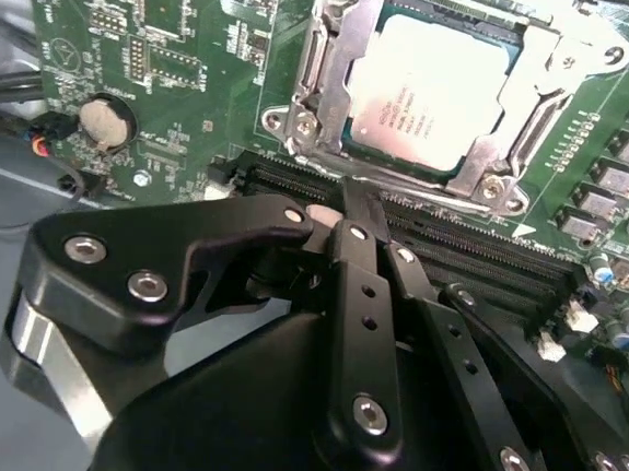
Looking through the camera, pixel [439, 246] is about 6.9 in away.
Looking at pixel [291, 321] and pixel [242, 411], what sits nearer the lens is pixel [242, 411].
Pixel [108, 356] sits 2.7 in from the camera.
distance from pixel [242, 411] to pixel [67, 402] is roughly 1.1 in
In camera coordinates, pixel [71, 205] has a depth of 7.5 in.
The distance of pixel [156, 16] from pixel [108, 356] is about 5.0 in.
